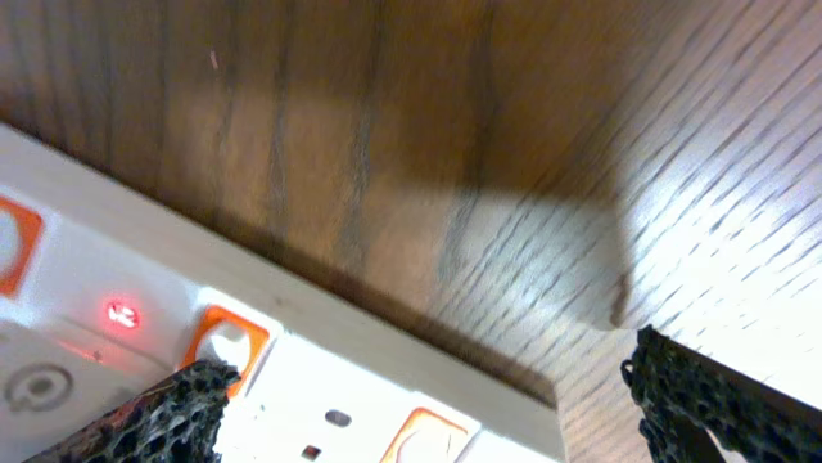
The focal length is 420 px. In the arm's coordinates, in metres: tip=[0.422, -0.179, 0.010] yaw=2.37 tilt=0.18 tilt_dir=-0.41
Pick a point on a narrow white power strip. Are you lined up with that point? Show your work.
Narrow white power strip: pixel (118, 277)
Where the gripper would land: (411, 361)
Error right in the image ~ -0.063 m
Error up in the image ~ 0.024 m
Image right, in the arm's axes = (cos(yaw), sin(yaw)) = (cos(2.37), sin(2.37)) = (-0.717, 0.697)
Image up, in the arm's axes = (-sin(yaw), cos(yaw)) = (-0.697, -0.717)
Move = error right * image right + error up * image up = -0.063 * (-0.717, 0.697) + 0.024 * (-0.697, -0.717) = (0.028, -0.061) m
New position = tip + move = (0.422, -0.179) + (0.028, -0.061) = (0.450, -0.240) m
Distance to move = sqrt(0.028**2 + (-0.061)**2) = 0.067 m
Lined up (within 0.02 m)? 0.067 >= 0.02, so no
